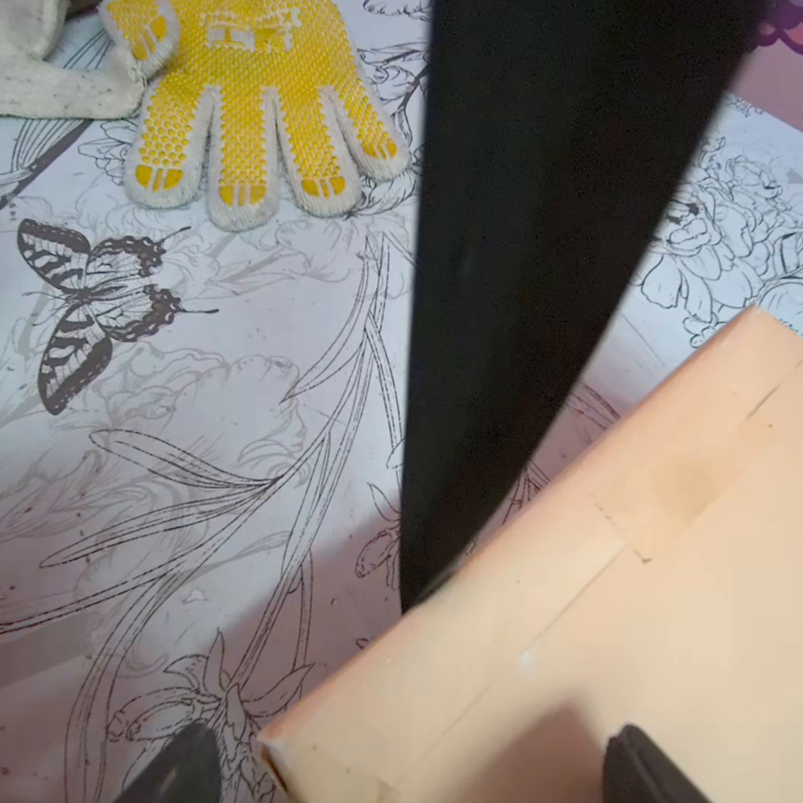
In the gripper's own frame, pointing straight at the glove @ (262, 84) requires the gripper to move up.
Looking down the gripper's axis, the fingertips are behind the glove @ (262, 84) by 0.256 metres.
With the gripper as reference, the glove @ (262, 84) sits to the left.
